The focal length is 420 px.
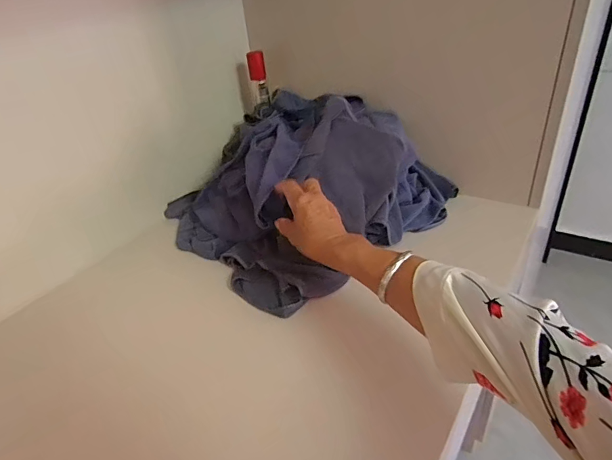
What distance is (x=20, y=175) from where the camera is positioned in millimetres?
717

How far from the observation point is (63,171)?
2.482 feet

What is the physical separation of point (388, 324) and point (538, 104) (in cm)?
42.4

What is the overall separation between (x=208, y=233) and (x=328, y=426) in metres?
0.358

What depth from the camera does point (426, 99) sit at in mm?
785

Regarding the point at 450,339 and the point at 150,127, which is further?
the point at 150,127

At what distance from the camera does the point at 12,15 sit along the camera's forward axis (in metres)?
0.686

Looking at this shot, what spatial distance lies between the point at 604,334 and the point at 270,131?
1.319m

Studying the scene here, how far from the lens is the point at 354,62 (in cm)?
84.2

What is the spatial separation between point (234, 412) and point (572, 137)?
1.036m

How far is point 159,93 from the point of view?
801mm

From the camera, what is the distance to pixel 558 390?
0.265 metres

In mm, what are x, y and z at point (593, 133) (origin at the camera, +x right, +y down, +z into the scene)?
(859, -287, 1243)

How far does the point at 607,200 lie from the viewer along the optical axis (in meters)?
1.424

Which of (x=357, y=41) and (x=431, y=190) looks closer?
(x=431, y=190)

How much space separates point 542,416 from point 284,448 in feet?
0.902

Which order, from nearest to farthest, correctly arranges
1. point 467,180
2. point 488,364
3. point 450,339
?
point 488,364 < point 450,339 < point 467,180

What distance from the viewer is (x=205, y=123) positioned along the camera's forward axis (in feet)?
2.807

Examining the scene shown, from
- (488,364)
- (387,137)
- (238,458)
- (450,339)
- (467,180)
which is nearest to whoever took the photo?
(488,364)

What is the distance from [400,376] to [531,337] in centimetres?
18.7

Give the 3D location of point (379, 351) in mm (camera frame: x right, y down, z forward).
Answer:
(84, 138, 476)

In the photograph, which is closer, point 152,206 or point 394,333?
point 394,333

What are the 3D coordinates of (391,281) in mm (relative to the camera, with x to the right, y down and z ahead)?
(84, 51, 410)
